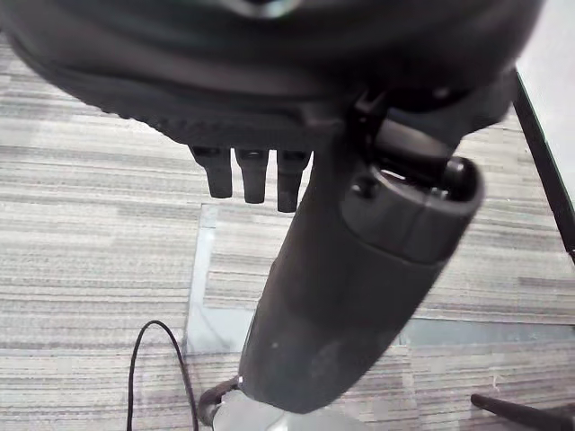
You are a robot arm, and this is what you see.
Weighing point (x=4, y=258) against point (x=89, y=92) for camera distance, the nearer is point (x=89, y=92).
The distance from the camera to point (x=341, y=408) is 546mm.
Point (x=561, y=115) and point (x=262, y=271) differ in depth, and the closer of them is point (x=262, y=271).
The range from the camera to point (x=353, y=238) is 68mm.
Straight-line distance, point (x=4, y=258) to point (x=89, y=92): 710mm.
